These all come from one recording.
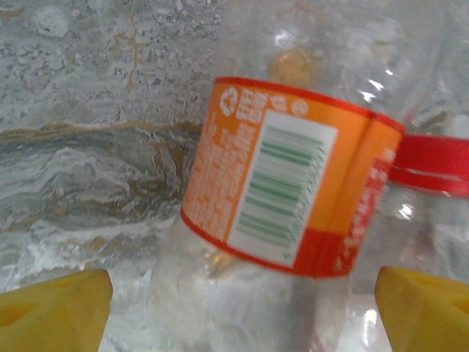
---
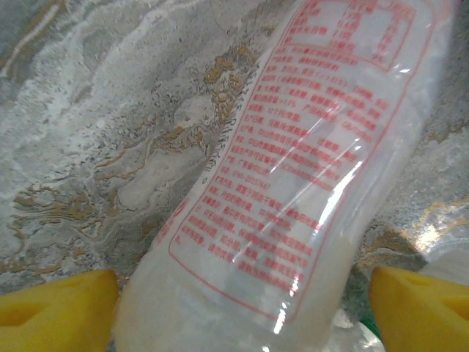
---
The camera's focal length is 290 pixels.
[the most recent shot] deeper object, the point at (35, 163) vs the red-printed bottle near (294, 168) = the point at (35, 163)
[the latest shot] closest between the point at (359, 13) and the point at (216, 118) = the point at (359, 13)
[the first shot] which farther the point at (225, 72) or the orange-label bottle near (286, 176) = the point at (225, 72)
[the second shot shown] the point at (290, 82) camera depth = 69 millimeters
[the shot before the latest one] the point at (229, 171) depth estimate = 71 millimeters
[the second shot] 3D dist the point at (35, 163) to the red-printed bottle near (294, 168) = 107 millimeters
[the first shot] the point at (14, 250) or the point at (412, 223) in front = the point at (14, 250)
